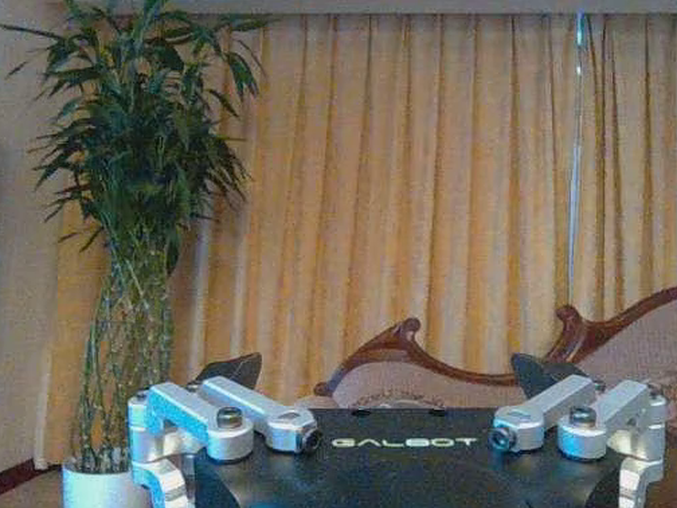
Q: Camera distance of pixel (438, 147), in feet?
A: 8.2
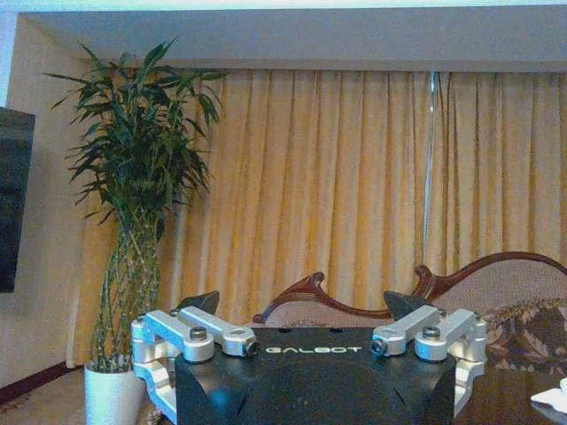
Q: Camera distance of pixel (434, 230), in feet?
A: 7.8
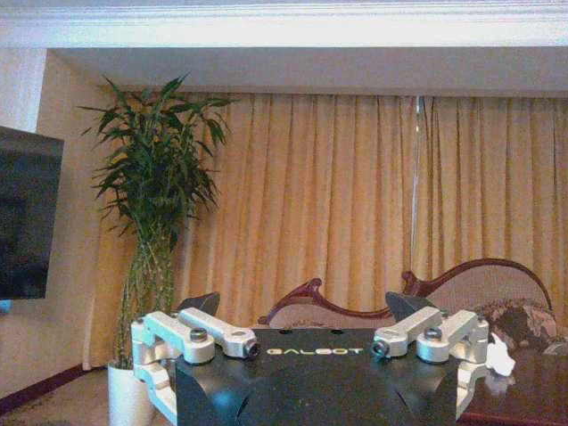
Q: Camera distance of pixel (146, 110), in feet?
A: 7.9
